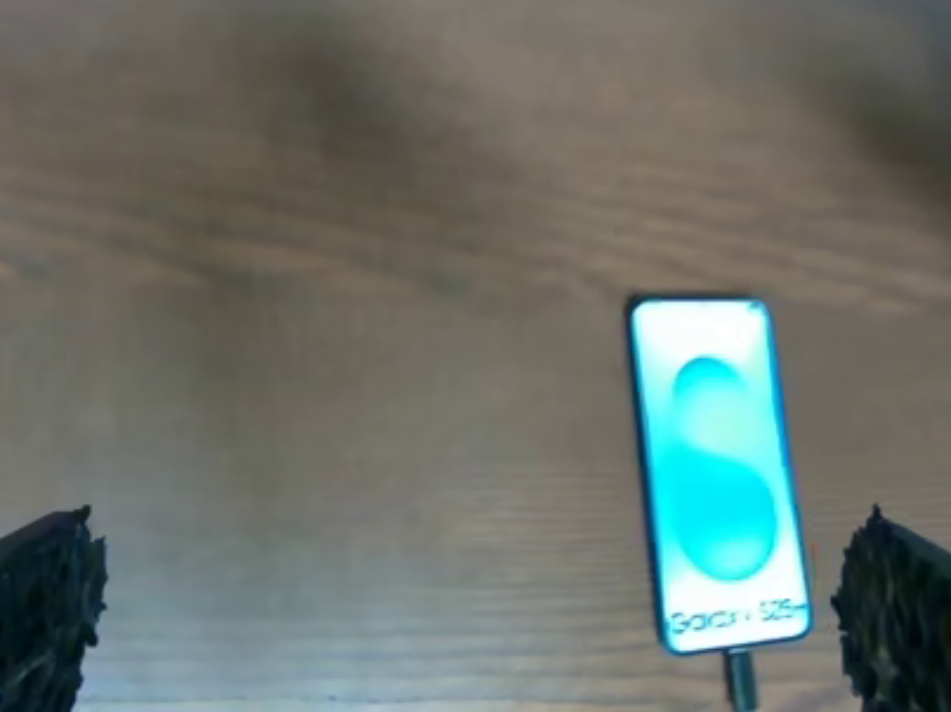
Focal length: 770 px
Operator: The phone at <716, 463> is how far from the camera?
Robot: about 35.3cm
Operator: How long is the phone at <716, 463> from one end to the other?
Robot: about 15.9cm
